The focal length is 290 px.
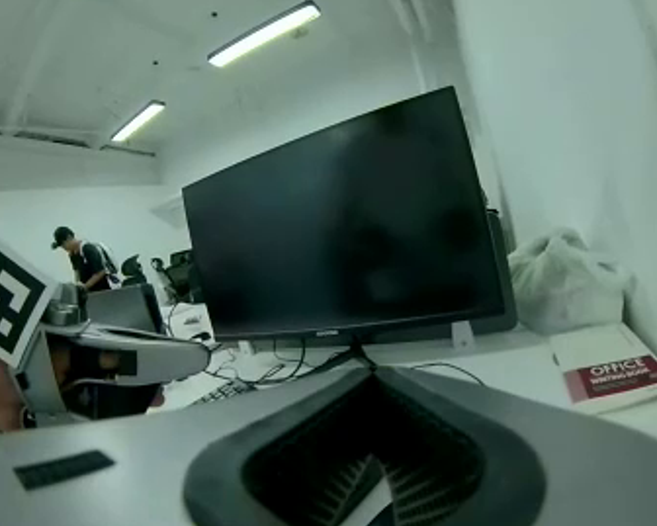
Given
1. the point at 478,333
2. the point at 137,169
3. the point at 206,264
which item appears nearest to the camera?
the point at 478,333

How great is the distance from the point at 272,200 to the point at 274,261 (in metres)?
0.111

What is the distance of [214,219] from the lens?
60.6cm

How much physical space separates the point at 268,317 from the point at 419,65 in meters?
2.917

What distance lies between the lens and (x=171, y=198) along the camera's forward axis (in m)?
4.464

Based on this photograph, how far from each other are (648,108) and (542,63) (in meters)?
0.474

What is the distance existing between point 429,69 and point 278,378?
308.4cm

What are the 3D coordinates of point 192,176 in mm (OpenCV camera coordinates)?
(-2068, -1227, 4224)

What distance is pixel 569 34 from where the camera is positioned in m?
0.331

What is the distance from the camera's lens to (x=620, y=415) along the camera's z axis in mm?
235

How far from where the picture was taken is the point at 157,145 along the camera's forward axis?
14.612ft

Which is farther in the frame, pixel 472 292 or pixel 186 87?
pixel 186 87

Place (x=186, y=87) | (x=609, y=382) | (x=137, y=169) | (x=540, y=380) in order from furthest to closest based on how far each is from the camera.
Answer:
(x=137, y=169)
(x=186, y=87)
(x=540, y=380)
(x=609, y=382)

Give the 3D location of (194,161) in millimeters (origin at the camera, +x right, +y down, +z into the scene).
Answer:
(-2021, -1438, 4126)

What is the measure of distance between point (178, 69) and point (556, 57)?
12.801 feet

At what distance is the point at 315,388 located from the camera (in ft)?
0.328

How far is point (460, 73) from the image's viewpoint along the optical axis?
2500 millimetres

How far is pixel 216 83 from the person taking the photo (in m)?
3.338

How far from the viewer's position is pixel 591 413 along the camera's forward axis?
261 mm

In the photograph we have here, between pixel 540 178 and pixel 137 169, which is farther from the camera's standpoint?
pixel 137 169

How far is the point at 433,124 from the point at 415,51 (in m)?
2.819

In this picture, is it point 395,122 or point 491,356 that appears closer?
point 395,122

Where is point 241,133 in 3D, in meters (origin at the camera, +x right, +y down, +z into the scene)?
(-1.189, -1.654, 3.649)
